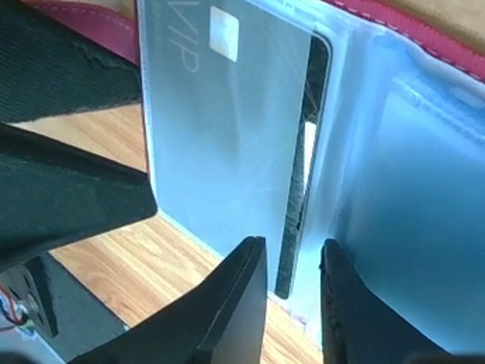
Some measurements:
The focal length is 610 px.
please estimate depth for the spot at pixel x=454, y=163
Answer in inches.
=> It's about 3.9 in away.
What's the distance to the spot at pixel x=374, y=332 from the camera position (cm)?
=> It's roughly 8.5 cm from the lens.
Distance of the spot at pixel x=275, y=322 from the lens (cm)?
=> I'd estimate 19.7 cm.
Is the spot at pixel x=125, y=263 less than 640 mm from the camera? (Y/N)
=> Y
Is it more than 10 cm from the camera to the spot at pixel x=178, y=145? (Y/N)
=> Y
